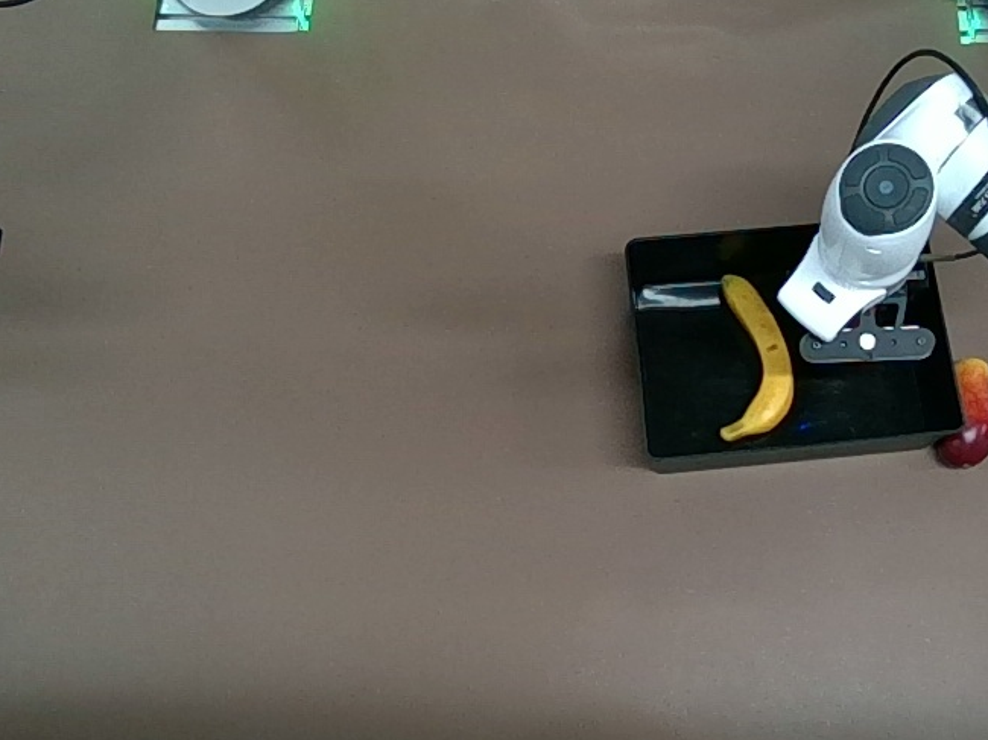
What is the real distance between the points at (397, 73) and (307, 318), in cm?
33.6
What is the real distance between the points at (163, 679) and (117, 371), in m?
0.345
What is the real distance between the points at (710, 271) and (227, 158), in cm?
59.9
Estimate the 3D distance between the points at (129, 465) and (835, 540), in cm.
76.5
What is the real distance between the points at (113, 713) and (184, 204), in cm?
57.4
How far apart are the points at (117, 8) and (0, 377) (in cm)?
49.9
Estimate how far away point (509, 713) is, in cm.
99.7
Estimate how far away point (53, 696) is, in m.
1.000
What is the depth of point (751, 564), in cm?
104.7
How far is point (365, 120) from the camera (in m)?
1.214
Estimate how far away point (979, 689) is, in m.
1.002
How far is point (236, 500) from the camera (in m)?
1.065
